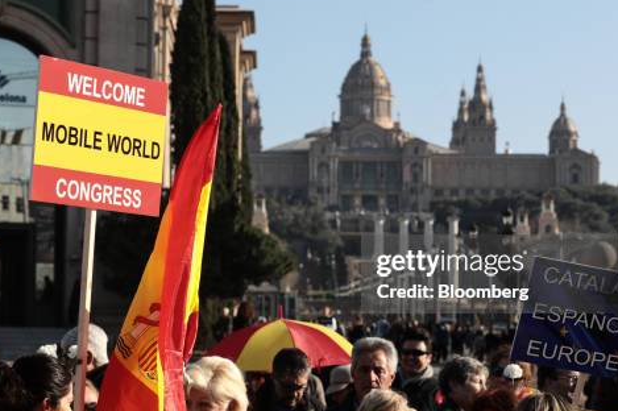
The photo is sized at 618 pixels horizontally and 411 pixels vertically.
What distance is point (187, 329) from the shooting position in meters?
8.31

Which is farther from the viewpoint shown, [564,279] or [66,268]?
[66,268]

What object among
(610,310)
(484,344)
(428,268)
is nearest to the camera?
(610,310)

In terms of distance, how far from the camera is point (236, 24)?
182 feet

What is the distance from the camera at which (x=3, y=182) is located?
118 feet

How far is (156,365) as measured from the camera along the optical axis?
7.29 m

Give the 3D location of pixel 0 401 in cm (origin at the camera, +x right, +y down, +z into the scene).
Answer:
(-100, 63, 626)

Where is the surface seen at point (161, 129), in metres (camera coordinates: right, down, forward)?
(-0.61, -0.31, 7.96)

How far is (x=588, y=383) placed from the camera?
39.4 feet

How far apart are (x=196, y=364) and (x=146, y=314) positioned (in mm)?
688

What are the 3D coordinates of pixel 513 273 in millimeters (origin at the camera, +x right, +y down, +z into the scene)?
(1151, 383, 10947)

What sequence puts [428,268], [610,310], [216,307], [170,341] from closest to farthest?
[170,341] → [610,310] → [428,268] → [216,307]

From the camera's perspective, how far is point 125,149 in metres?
7.81

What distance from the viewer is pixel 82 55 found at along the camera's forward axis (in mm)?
34900

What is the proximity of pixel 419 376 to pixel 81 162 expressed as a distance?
4.26m

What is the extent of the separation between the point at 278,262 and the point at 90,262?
105 feet

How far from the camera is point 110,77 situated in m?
7.71

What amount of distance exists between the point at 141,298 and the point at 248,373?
226 inches

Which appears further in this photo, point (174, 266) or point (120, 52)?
point (120, 52)

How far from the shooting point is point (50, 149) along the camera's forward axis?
24.7ft

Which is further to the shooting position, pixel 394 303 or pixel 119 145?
pixel 394 303

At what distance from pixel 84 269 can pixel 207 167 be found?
70cm

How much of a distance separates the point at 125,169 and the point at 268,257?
30464mm
